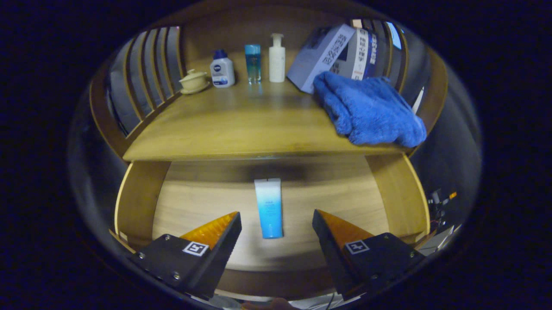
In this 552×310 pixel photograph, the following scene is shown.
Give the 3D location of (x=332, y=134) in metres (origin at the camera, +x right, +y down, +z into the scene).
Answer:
(0.070, -0.039, 0.175)

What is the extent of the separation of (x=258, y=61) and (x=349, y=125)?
306 mm

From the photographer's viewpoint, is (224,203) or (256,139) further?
(224,203)

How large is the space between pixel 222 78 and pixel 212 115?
17.3 cm

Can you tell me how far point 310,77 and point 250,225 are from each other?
0.336m

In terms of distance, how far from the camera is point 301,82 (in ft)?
0.860

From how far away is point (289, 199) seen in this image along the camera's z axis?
23.5cm

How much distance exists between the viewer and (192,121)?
0.199 m

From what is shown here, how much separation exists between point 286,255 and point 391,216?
218 mm

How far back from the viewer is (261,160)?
28.9 centimetres

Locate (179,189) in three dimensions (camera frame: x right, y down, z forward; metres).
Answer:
(-0.204, 0.066, 0.230)

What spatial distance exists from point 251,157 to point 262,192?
0.288 ft

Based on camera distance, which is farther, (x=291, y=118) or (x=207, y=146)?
(x=291, y=118)

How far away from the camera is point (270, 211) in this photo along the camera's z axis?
200 millimetres

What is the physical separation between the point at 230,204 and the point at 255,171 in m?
0.088

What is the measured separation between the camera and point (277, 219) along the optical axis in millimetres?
194

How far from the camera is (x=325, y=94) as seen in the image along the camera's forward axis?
19.1 cm

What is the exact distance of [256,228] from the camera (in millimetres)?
199

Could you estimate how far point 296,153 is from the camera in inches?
6.18

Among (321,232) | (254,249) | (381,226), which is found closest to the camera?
(321,232)

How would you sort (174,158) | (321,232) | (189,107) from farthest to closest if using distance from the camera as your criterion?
(189,107)
(174,158)
(321,232)

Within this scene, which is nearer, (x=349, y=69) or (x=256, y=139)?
(x=256, y=139)

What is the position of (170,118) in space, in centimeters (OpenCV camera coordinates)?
(-22.5, -10.1, 21.5)
